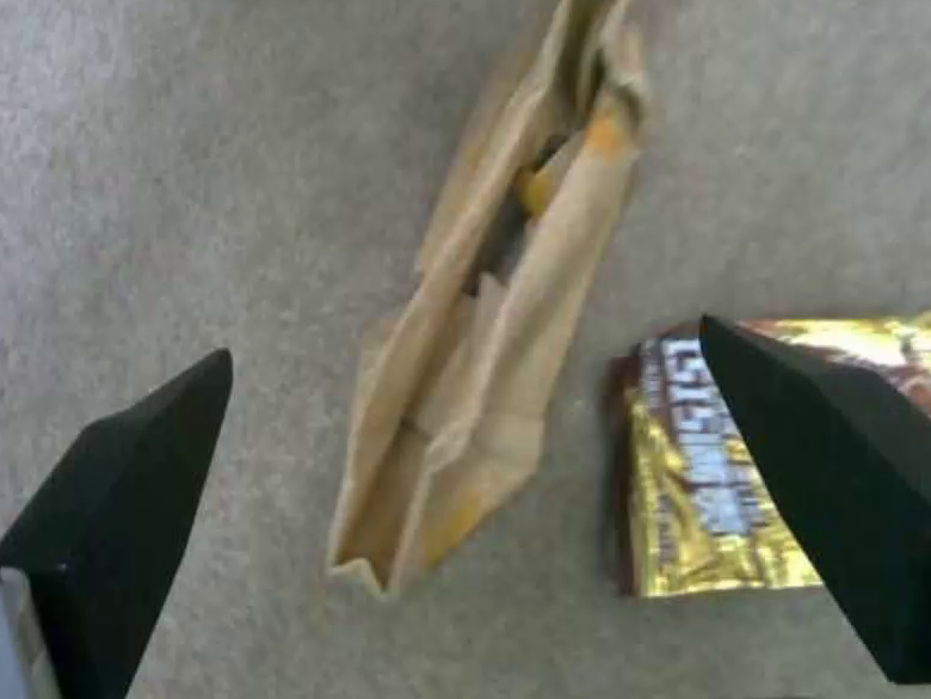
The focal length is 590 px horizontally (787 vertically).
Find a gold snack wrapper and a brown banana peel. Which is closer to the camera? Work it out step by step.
Gold snack wrapper: at (702, 484), depth ≈ 21.2 cm
Brown banana peel: at (498, 302), depth ≈ 23.3 cm
Compare the depths: 21.2 < 23.3
Closer: gold snack wrapper
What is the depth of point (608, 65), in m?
0.21
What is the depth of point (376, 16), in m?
0.29
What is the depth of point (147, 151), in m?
0.29
